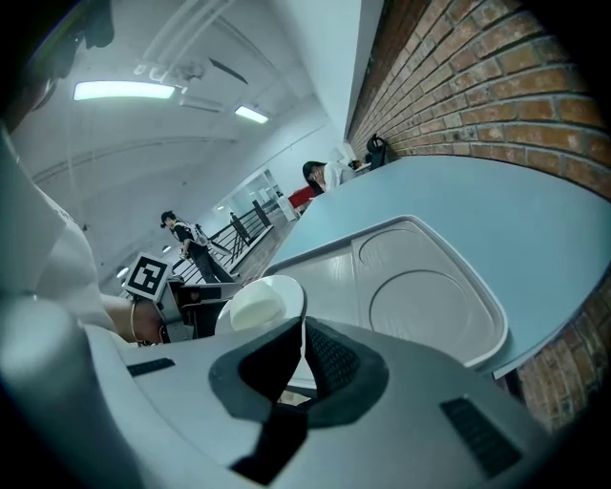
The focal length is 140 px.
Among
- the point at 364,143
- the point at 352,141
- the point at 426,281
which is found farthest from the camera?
the point at 352,141

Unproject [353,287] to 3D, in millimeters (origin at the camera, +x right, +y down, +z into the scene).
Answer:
(65, 53, 180)

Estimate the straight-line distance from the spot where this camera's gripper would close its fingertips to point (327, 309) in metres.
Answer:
0.079

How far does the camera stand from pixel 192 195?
4.224 m

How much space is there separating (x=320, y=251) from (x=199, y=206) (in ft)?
19.211

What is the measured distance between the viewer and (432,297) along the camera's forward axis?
0.104 meters

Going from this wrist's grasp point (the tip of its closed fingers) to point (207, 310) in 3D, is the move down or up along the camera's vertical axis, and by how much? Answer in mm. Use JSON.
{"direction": "down", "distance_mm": 53}

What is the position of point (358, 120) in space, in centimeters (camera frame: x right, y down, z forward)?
(76.7, -177.4, 157.4)

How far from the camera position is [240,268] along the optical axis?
11.183 ft

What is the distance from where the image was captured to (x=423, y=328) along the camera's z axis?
0.090 metres

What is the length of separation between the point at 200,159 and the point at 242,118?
6.900ft

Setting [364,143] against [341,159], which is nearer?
[341,159]

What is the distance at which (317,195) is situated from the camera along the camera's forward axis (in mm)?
1562

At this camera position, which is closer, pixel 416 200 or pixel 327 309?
pixel 327 309

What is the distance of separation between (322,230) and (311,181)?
1.195 m

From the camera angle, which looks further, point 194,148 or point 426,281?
point 194,148

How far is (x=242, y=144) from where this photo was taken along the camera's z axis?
4058mm

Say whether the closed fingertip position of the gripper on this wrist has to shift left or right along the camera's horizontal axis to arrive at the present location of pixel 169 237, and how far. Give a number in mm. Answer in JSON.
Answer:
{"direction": "left", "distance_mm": 3917}

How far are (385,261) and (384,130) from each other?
4.957 ft

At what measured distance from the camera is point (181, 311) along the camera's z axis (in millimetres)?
173

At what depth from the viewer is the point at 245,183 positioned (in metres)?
4.794

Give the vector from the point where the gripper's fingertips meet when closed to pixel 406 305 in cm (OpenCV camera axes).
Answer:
(10.6, 0.3, 1.1)

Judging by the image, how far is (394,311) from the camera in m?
0.119

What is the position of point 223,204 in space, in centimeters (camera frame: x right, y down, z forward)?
(-317.7, -167.2, 518.5)

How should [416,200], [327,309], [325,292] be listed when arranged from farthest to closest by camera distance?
1. [416,200]
2. [325,292]
3. [327,309]

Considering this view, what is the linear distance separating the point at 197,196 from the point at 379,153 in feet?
19.032

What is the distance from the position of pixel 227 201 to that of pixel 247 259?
3014 millimetres
